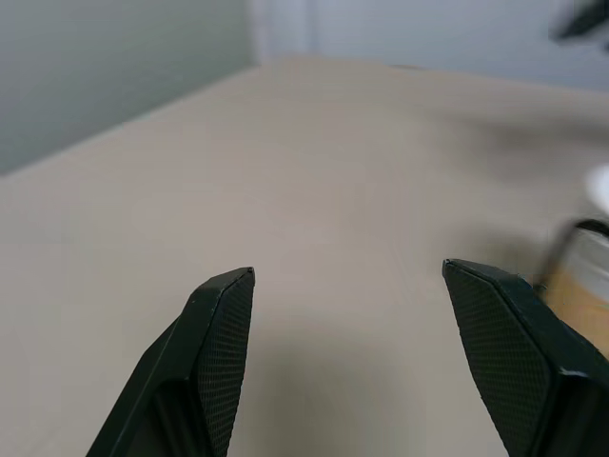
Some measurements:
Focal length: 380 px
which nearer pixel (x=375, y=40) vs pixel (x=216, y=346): Pixel (x=216, y=346)
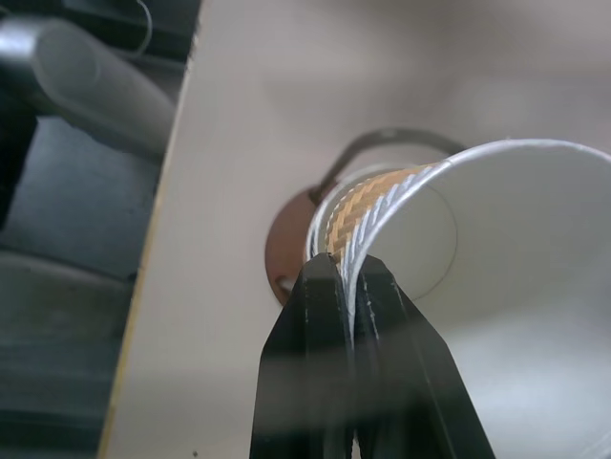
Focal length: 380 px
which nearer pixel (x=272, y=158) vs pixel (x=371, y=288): Pixel (x=371, y=288)
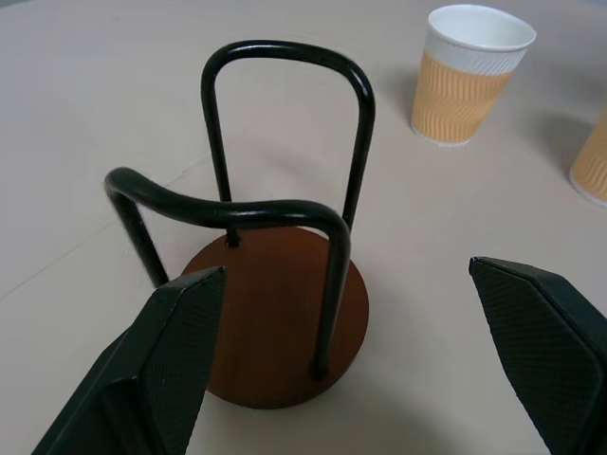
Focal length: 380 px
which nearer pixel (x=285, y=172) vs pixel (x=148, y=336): Pixel (x=148, y=336)
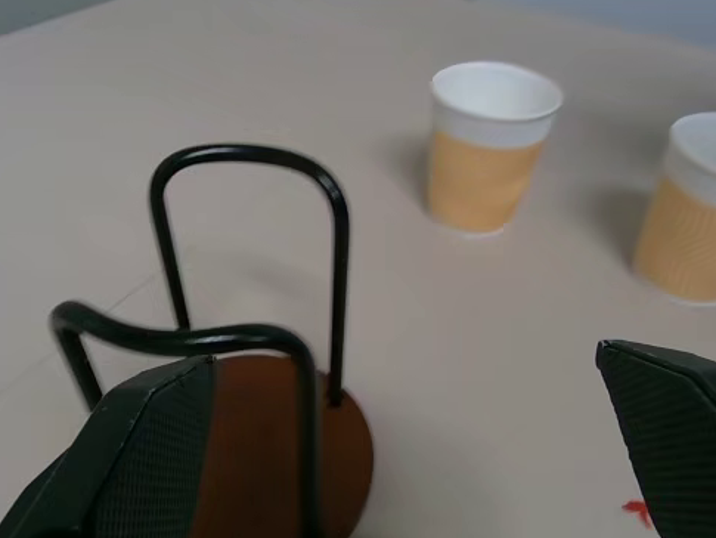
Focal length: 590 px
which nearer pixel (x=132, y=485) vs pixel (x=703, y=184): Pixel (x=132, y=485)
